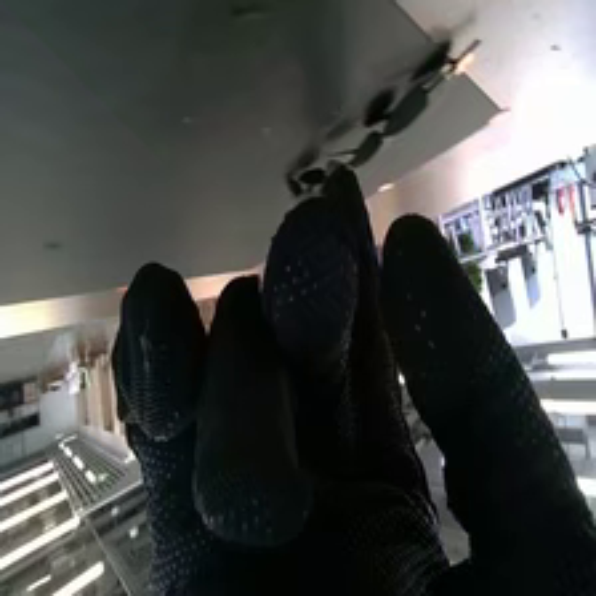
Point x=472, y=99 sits 0.17 m from the camera.
